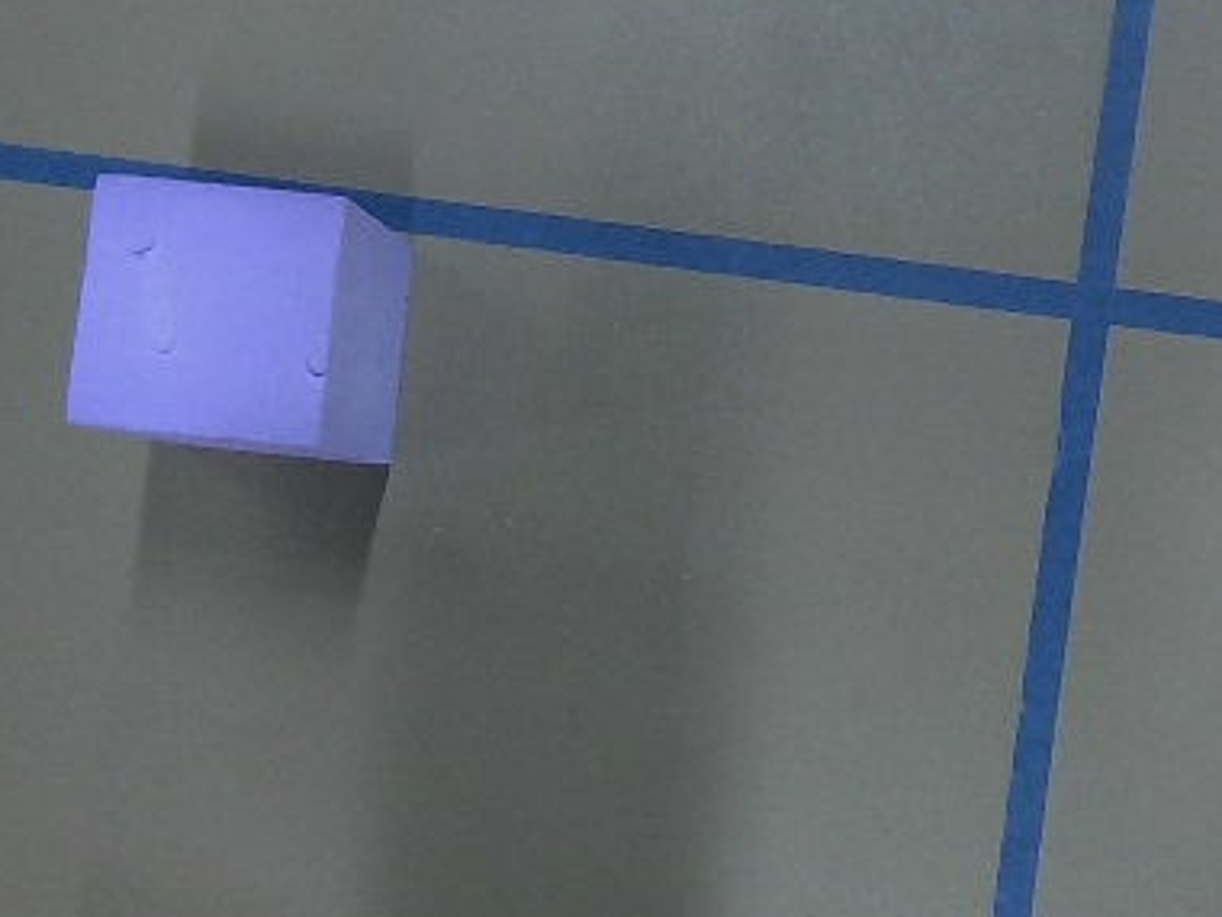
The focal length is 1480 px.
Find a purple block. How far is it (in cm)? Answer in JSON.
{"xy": [239, 307], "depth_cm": 34.7}
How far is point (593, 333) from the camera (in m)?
0.404
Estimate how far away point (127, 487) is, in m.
0.407
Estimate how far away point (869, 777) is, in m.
0.393
